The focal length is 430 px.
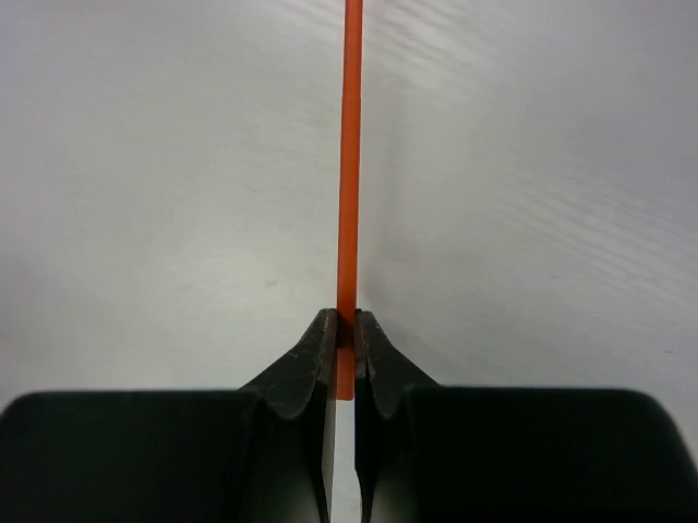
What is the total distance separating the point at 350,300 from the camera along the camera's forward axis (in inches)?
5.64

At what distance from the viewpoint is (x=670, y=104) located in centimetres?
14.4

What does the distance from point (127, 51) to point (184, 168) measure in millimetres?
52

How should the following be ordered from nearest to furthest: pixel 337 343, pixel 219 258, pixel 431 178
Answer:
pixel 337 343
pixel 431 178
pixel 219 258

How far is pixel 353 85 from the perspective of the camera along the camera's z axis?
156 millimetres

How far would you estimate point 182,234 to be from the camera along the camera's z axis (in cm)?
18.6

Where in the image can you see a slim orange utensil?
(349, 163)

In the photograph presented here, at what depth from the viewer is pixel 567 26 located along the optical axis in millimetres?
145

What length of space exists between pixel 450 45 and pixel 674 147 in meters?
0.09

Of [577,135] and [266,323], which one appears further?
[266,323]

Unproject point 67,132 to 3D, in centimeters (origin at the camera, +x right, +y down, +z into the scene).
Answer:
(-12.2, -5.6, 18.6)

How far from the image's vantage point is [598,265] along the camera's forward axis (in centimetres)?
15.8

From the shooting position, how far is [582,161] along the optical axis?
15.2 cm

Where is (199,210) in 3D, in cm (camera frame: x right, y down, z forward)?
(-6.2, -2.1, 18.2)

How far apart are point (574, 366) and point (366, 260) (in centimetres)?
9.1

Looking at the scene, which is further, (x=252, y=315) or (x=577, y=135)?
(x=252, y=315)

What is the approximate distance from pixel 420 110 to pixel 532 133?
0.135 feet

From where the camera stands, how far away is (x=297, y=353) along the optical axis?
3.99 inches
